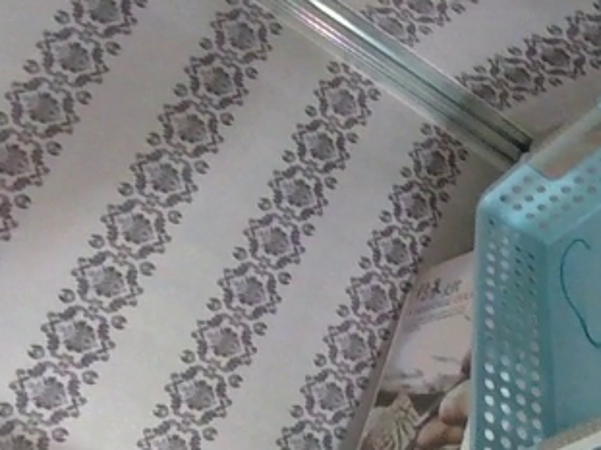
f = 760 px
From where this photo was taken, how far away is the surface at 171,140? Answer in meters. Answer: 0.781 m
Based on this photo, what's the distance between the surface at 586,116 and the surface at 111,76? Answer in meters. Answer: 0.449 m
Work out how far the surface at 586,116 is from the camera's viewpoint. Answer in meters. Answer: 0.631 m
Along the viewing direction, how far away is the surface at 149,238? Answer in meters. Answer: 0.763 m
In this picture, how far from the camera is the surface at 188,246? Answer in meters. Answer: 0.777 m
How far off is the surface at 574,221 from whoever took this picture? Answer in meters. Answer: 0.696 m
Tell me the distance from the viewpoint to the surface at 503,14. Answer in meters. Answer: 0.739 m
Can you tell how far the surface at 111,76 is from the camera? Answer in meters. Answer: 0.764 m
